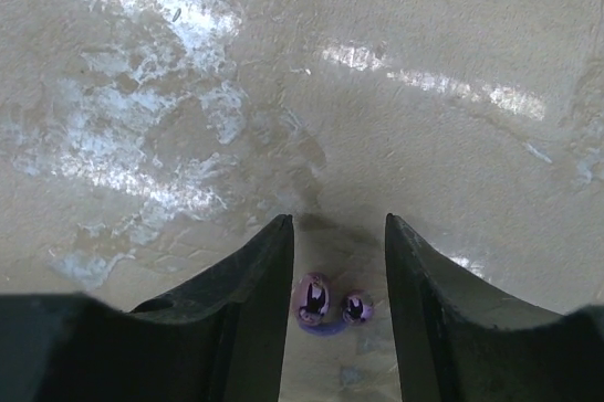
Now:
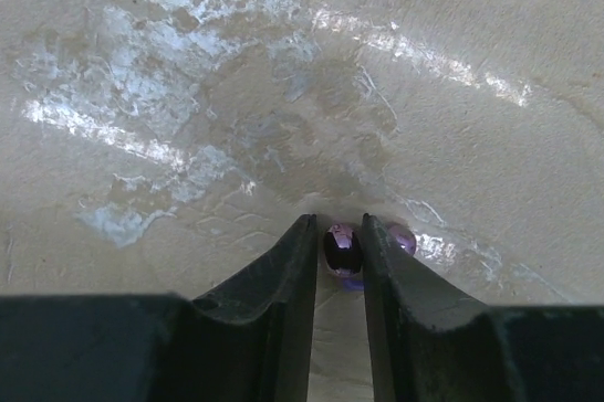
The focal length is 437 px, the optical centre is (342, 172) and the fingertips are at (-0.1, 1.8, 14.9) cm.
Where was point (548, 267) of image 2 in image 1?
[491, 279]
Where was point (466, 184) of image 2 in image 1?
[398, 206]
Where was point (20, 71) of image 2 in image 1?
out of view
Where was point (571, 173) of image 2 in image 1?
[499, 186]
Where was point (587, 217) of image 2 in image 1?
[522, 226]
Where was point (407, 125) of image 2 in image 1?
[335, 155]
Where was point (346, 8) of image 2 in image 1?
[266, 57]
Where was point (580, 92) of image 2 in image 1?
[495, 108]
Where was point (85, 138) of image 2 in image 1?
[51, 194]
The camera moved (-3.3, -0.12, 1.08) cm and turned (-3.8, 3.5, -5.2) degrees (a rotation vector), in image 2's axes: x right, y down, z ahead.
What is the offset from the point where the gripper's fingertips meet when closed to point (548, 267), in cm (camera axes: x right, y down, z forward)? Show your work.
Match in image 1: (491, 279)
Lens distortion: small
Without the rotation = (491, 279) rotated by (3.8, -3.5, 5.2) degrees = (451, 259)
Shift in x = 451 - 548 = -97 px
Pixels from centre = 451 - 342 = 109 px
Depth = (focal length · move right - pixels from centre · move ahead) / shift = (437 · (-3.3) - 109 · 1.08) / (-97) = (-1442.1 - 117.72) / (-97) = -1559.82 / (-97) = 16.1 cm
Right of the camera = (x - centre x) · depth / focal length = (548 - 342) · 16.1 / 437 = 7.6 cm
Down from the camera = (y - centre y) · depth / focal length = (267 - 172) · 16.1 / 437 = 3.5 cm
Offset = (right, down, depth) - fingertips = (7.6, 3.5, 16.1) - (-0.1, 1.8, 14.9) = (7.7, 1.7, 1.2) cm
If I closed now, would that point be between the fingertips? no
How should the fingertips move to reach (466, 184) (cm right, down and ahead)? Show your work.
Match in image 1: (398, 206)
Lens distortion: small
Without the rotation = (398, 206) rotated by (3.8, -3.5, 5.2) degrees = (369, 181)
Shift in x = 369 - 466 = -97 px
Pixels from centre = 369 - 342 = 27 px
Depth = (focal length · move right - pixels from centre · move ahead) / shift = (437 · (-3.3) - 27 · 1.08) / (-97) = (-1442.1 - 29.16) / (-97) = -1471.26 / (-97) = 15.2 cm
Right of the camera = (x - centre x) · depth / focal length = (466 - 342) · 15.2 / 437 = 4.3 cm
Down from the camera = (y - centre y) · depth / focal length = (184 - 172) · 15.2 / 437 = 0.4 cm
Offset = (right, down, depth) - fingertips = (4.3, 0.4, 15.2) - (-0.1, 1.8, 14.9) = (4.4, -1.4, 0.3) cm
If I closed now, would that point be between the fingertips? maybe
